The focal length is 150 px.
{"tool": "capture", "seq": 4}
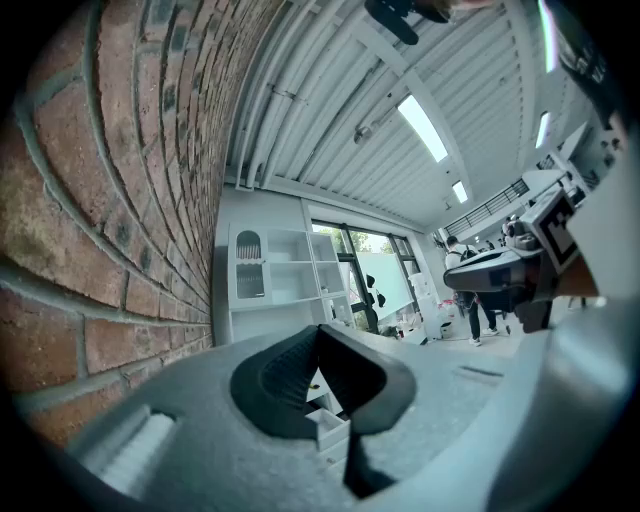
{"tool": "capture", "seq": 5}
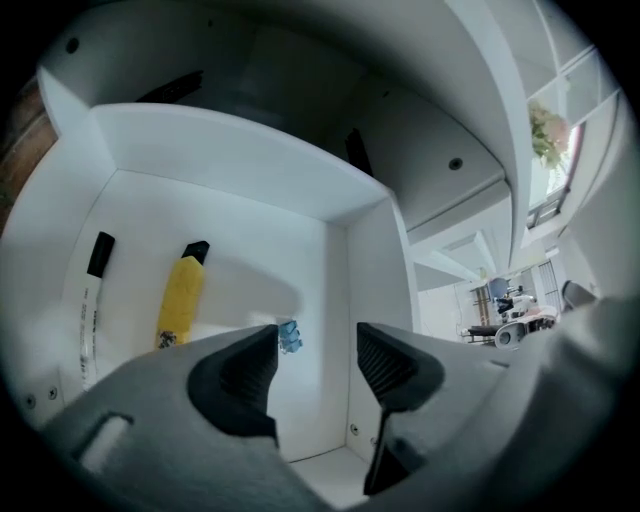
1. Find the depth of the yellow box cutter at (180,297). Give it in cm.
approximately 9cm
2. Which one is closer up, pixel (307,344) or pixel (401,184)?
pixel (307,344)
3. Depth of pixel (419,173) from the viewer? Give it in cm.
approximately 15cm
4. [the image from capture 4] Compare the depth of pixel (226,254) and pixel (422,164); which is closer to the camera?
pixel (226,254)
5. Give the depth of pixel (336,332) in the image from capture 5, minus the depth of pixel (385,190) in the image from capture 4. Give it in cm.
-244cm
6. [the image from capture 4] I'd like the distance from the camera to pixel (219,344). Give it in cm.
approximately 94cm
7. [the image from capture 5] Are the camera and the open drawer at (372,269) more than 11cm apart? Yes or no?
yes
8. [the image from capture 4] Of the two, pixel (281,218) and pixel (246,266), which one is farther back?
pixel (281,218)
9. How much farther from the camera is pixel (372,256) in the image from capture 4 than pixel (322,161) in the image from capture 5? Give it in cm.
288cm
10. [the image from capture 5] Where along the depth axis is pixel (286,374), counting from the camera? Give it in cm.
approximately 12cm
